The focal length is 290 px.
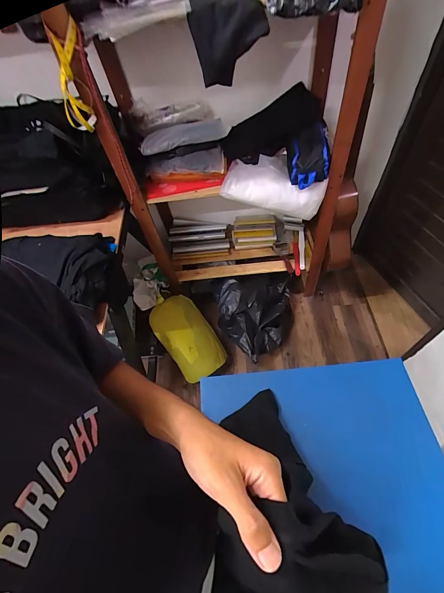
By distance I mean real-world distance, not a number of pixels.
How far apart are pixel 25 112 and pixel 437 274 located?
6.744 feet

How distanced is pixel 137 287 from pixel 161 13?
1075 millimetres

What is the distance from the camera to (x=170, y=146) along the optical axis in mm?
1017

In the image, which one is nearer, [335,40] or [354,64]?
[354,64]

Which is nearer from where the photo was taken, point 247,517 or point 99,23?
point 247,517

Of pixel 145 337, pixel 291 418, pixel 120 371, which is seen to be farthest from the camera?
pixel 145 337

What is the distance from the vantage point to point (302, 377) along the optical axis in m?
0.69

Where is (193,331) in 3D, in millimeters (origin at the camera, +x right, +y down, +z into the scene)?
(-137, 167, 1408)

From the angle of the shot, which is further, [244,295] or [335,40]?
[244,295]

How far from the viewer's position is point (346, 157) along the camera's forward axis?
3.548ft

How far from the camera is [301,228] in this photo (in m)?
1.60

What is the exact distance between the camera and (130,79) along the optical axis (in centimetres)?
102.3

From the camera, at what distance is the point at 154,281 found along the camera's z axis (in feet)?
5.00

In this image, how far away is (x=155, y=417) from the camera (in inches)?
12.49

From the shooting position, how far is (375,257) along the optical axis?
74.74 inches

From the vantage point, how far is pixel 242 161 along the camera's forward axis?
1.19 meters

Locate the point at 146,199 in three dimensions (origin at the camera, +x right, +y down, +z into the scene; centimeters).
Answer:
(-28.8, -36.8, 112.0)

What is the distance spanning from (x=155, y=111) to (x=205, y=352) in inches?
40.12

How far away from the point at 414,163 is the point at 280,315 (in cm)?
93.0

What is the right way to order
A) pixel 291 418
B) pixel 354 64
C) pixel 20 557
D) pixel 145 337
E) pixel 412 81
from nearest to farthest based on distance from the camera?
pixel 20 557 → pixel 291 418 → pixel 354 64 → pixel 412 81 → pixel 145 337

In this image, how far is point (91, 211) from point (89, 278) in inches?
14.95

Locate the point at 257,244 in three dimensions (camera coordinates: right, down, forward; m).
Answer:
(0.194, -0.281, 1.590)

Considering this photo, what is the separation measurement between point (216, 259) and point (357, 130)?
2.879ft
